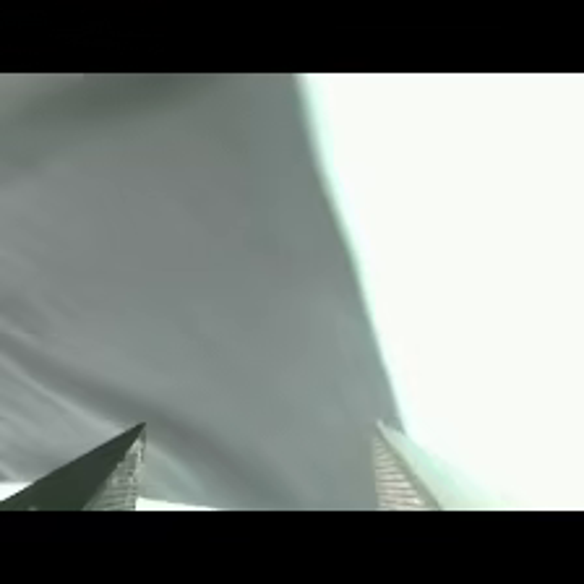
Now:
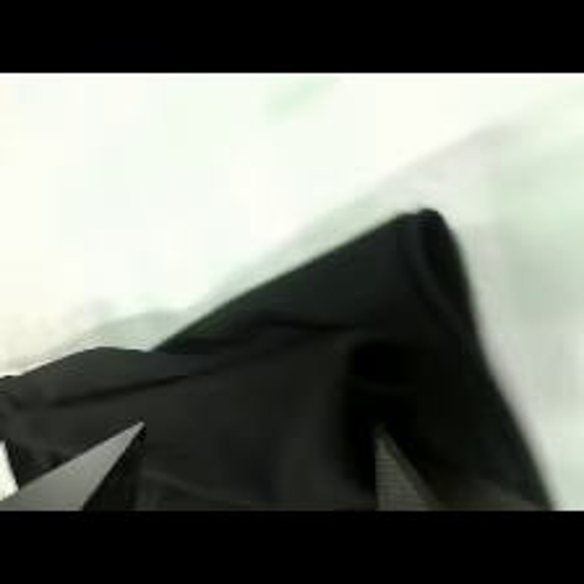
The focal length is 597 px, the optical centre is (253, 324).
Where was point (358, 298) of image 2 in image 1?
out of view
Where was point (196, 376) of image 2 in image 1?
out of view
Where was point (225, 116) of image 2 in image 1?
out of view
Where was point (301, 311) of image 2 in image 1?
out of view
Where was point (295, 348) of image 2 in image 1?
out of view
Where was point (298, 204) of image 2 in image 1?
out of view
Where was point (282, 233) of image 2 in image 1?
out of view
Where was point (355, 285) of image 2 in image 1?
out of view
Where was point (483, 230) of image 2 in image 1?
out of view
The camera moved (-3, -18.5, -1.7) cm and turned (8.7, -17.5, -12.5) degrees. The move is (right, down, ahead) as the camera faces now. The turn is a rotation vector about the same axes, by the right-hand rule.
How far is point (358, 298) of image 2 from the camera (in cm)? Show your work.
Same point in image 1: out of view, so can't triangulate
Estimated depth ≈ 20.2 cm
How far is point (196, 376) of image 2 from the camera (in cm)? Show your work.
Same point in image 1: out of view, so can't triangulate
Estimated depth ≈ 26.4 cm
